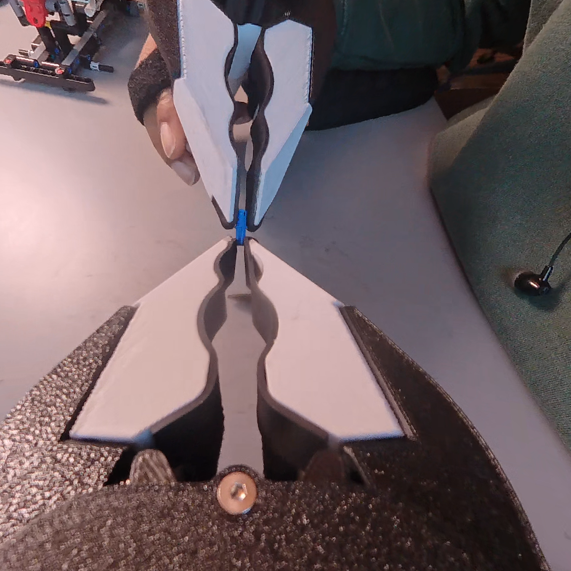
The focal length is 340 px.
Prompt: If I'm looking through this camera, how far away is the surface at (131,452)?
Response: 0.06 m

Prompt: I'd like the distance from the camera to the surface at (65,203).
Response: 0.22 m

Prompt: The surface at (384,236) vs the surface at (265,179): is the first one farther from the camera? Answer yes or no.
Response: Yes

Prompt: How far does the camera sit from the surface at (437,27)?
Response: 0.31 m

